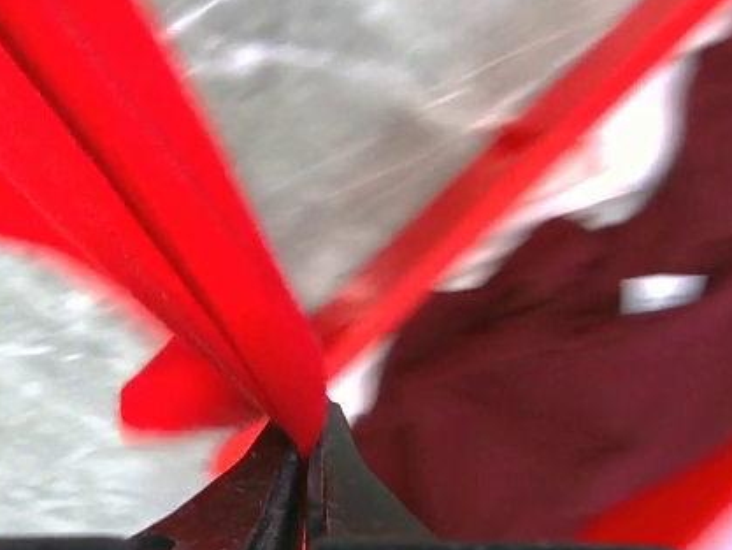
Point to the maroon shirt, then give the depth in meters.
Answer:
(585, 352), 0.352 meters

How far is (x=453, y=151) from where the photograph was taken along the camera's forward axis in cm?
37.7

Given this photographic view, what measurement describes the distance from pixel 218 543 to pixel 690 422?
39.1cm

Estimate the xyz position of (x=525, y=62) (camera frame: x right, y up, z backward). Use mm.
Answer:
(84, 112, -378)

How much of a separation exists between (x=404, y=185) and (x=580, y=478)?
0.612 feet

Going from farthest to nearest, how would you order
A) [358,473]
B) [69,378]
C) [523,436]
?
[523,436]
[69,378]
[358,473]

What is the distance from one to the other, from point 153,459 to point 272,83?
0.672 feet

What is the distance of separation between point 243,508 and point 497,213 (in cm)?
23.8

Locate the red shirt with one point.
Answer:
[25, 106]

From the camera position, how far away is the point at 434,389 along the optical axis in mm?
355

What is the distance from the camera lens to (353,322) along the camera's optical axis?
305mm

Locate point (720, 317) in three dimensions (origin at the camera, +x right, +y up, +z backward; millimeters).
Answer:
(186, -23, -368)

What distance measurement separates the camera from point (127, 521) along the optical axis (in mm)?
367

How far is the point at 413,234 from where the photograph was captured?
354mm

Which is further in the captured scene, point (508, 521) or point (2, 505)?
point (508, 521)

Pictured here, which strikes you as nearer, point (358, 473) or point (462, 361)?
point (358, 473)

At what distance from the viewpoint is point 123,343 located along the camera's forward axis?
1.115 ft

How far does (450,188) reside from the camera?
1.220 feet

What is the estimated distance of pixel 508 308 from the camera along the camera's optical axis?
13.85 inches
